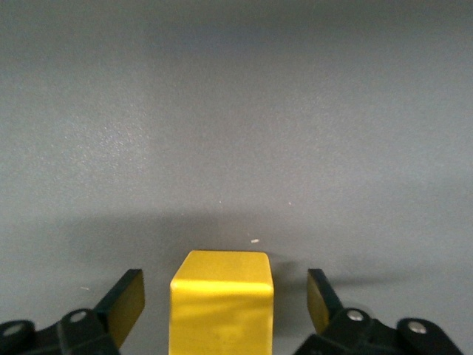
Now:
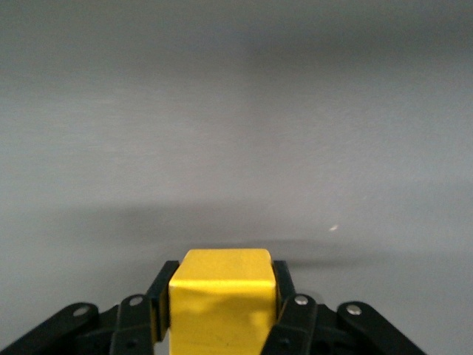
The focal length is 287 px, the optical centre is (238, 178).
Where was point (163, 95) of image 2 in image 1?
[41, 86]
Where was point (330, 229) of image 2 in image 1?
[248, 246]
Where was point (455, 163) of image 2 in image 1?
[395, 160]
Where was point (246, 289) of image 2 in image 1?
moved
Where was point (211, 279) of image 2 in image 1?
moved
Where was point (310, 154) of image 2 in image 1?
[219, 153]
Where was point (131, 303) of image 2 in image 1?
on the gripper
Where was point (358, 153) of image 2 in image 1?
[278, 151]
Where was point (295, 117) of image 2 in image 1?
[200, 109]
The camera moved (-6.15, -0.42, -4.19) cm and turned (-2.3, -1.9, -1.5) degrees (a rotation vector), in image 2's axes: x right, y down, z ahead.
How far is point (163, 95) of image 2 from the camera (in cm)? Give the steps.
Same point in image 1: (41, 86)
Lens distortion: small
Corrected for the turn = (41, 86) rotated by (2.3, 1.9, 1.5) degrees = (55, 70)
Parallax in x = 55 − 163 = -108 px
Pixels from centre = 55 − 238 = -183 px
Depth = (focal length × move right − pixels from centre × move ahead) / parallax = (287 × (-6.15) − (-183) × (-4.19)) / (-108) = (-1765.05 − 766.77) / (-108) = -2531.82 / (-108) = 23.4 cm
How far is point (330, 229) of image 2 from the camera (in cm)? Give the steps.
Same point in image 1: (248, 246)
Lens distortion: small
Corrected for the turn = (248, 246) rotated by (2.3, 1.9, 1.5) degrees = (256, 234)
Parallax in x = 256 − 330 = -74 px
Pixels from centre = 256 − 238 = 18 px
Depth = (focal length × move right − pixels from centre × move ahead) / parallax = (287 × (-6.15) − 18 × (-4.19)) / (-74) = (-1765.05 − (-75.42)) / (-74) = -1689.63 / (-74) = 22.8 cm
